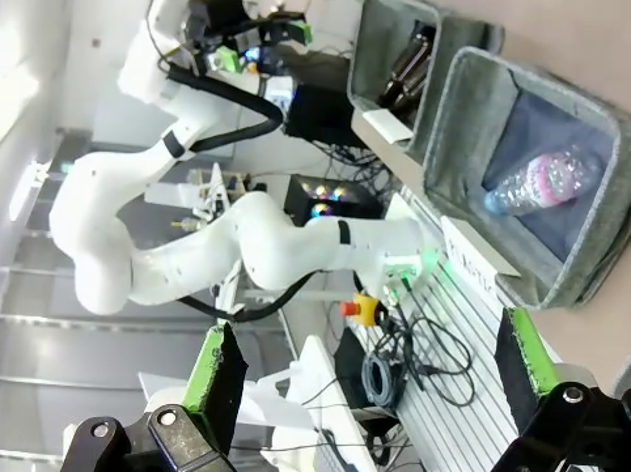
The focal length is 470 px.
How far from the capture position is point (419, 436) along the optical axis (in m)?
0.998

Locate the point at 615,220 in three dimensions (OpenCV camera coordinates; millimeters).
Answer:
(294, -13, 405)

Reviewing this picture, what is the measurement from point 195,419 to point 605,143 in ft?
1.719

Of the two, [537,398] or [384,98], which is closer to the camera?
[537,398]

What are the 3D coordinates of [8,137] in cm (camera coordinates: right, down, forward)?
(-262.7, -79.4, 342.9)

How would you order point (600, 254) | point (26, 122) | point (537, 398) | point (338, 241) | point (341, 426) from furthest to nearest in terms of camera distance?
point (26, 122) > point (341, 426) > point (338, 241) > point (600, 254) > point (537, 398)

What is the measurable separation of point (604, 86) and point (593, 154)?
0.082 meters

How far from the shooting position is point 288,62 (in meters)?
2.060

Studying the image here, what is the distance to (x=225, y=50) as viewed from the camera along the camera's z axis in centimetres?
55.8

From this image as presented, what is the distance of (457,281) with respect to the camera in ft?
3.040

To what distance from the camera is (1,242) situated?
3588 millimetres

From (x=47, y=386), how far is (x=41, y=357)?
0.807 feet

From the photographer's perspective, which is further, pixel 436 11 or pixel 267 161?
pixel 267 161

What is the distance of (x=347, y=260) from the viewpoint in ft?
3.319

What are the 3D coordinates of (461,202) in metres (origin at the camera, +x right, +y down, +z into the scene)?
(0.208, -0.048, 0.661)

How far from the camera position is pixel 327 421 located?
3.851ft

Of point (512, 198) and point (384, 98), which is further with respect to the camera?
point (384, 98)

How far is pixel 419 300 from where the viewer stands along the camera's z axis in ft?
3.391

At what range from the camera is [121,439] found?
3.78 inches

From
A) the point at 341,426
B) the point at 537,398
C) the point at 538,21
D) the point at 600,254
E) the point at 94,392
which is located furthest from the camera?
the point at 94,392

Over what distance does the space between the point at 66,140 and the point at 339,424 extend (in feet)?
17.497

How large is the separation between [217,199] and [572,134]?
2462 mm

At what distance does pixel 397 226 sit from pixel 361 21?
44.3 cm
